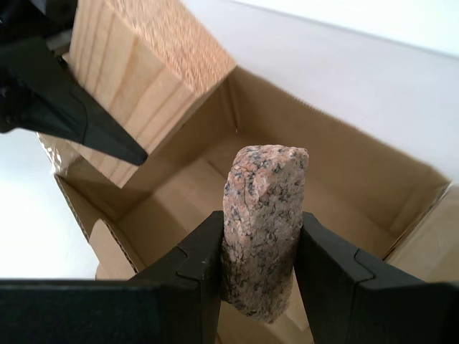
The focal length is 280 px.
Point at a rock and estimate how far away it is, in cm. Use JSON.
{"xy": [261, 215], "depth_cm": 7.9}
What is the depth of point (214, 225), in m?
0.092
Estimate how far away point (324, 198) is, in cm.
29.4
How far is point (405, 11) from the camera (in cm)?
39.6
